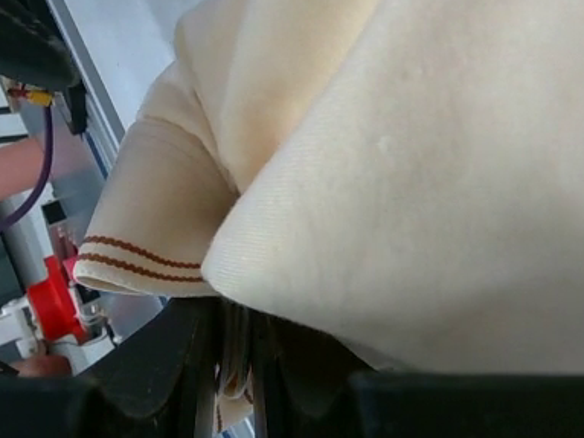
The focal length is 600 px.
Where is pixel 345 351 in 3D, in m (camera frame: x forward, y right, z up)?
(0.090, 0.008, -0.019)

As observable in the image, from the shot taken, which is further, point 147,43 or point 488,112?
point 147,43

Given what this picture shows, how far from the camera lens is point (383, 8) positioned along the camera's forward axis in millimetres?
75

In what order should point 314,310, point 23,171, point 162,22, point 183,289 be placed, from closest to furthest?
point 314,310 → point 183,289 → point 162,22 → point 23,171

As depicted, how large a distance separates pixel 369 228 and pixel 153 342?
0.04m

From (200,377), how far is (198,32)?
6.8 centimetres

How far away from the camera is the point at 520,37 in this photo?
68 millimetres

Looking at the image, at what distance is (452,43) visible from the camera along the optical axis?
71 mm

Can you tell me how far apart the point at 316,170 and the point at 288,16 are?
0.03 meters

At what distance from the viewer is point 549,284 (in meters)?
0.08

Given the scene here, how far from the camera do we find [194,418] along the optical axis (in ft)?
0.22

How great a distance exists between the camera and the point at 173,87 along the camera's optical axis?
0.12m

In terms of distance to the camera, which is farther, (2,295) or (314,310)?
(2,295)

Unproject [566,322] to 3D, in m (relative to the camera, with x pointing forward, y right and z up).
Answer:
(0.079, 0.034, -0.013)

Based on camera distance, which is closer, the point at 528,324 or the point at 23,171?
the point at 528,324

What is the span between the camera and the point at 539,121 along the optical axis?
0.07 meters

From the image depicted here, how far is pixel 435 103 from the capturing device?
7.4cm

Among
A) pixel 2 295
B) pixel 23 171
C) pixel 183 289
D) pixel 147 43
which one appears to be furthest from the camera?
pixel 2 295

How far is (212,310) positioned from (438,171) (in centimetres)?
5.2

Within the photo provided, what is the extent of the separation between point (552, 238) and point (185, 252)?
0.07 meters

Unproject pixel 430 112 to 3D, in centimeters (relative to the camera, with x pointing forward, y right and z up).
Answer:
(7.4, 1.7, 1.3)

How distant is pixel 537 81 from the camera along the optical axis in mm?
69
